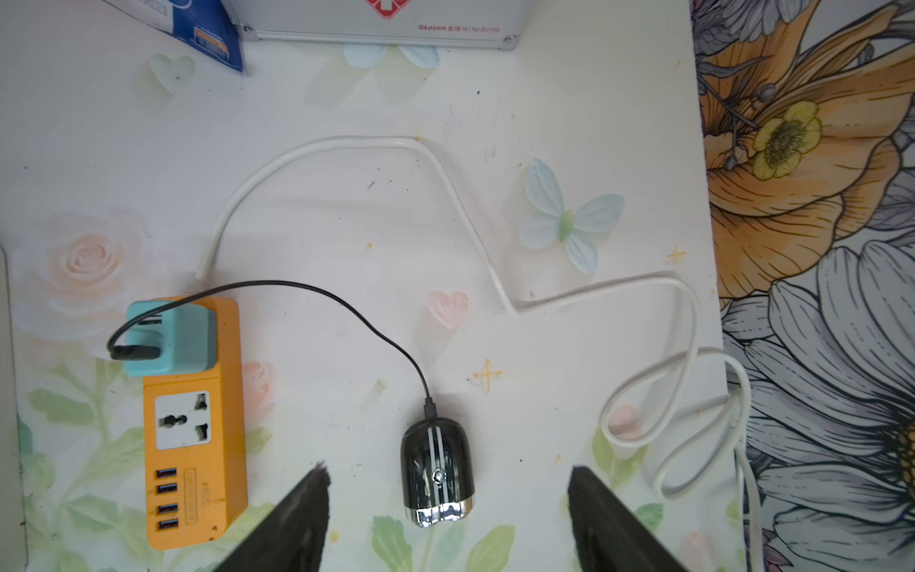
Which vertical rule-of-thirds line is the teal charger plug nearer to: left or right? left
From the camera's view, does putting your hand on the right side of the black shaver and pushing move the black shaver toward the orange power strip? yes
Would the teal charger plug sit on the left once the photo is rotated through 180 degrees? no
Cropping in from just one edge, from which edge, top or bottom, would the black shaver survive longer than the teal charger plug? top
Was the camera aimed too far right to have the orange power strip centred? yes
